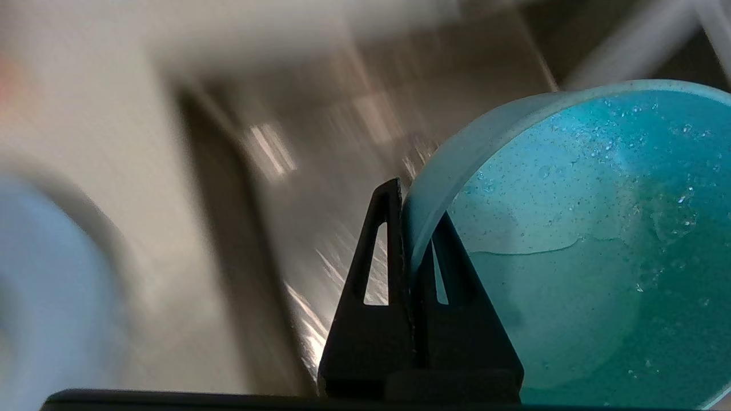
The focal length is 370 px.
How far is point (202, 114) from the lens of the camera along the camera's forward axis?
328 millimetres

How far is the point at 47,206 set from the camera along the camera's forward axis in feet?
0.846

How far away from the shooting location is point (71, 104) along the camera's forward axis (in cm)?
29.6

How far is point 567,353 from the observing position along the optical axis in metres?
0.141

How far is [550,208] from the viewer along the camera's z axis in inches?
5.61

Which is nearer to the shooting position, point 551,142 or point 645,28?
point 551,142

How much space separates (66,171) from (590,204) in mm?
351

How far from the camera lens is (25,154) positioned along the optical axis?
0.285 m

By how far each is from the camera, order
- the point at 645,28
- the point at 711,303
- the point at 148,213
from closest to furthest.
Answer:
the point at 711,303, the point at 148,213, the point at 645,28

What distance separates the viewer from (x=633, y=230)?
0.456ft

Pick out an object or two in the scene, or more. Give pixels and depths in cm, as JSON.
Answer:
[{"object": "bowl", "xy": [571, 228], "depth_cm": 14.5}]

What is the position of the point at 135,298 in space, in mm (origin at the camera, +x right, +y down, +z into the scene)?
(-171, 65, 273)

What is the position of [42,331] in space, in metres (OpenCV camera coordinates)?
(-0.222, 0.083, 0.253)

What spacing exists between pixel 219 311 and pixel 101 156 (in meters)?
0.155

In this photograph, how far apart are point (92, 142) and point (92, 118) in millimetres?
21

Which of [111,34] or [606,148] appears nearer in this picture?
[606,148]

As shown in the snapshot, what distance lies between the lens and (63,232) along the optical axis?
0.850 ft

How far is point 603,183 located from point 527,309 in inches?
2.20
